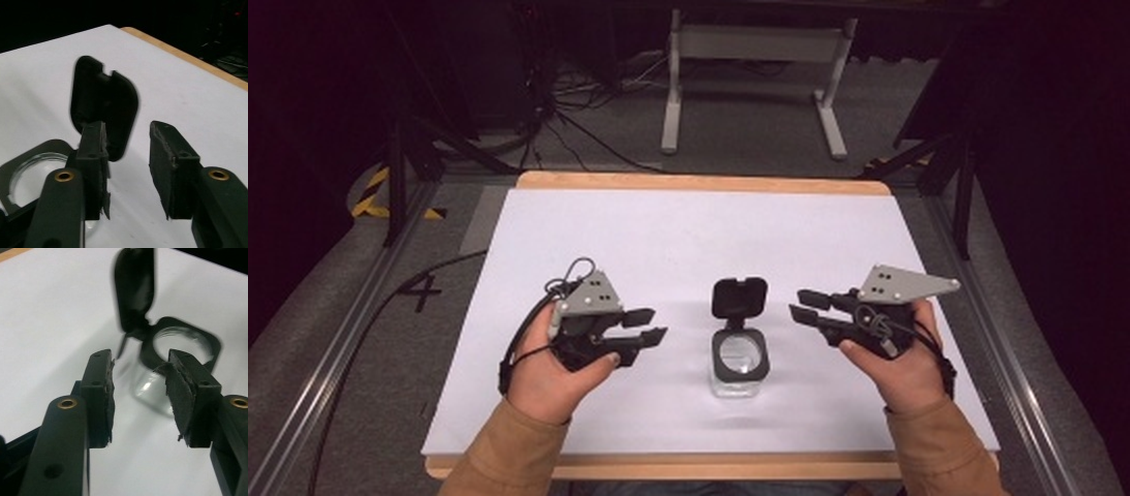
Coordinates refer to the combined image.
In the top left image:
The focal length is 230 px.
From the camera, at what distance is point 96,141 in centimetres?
8.4

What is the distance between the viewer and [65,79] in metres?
0.43

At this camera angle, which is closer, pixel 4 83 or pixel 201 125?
pixel 201 125

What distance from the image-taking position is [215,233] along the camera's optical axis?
2.46 inches

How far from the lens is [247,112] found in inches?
15.50

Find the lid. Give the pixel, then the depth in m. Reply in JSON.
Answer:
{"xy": [104, 106], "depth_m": 0.179}

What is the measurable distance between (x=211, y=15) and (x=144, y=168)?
1.57 m

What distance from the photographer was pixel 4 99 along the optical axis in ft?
1.23

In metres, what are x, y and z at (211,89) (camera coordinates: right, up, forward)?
(0.163, 0.065, 0.434)

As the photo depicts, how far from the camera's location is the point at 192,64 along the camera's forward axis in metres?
0.50

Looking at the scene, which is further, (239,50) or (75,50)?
(239,50)

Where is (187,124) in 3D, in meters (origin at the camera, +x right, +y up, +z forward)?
(0.099, -0.001, 0.362)

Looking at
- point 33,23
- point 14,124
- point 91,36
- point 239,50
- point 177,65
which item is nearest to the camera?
point 14,124

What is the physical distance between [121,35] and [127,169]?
41.1 cm

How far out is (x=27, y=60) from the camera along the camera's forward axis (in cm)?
47.1

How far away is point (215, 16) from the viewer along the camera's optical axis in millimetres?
1595

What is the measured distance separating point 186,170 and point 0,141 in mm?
306

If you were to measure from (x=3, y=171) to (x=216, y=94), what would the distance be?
14.74 inches
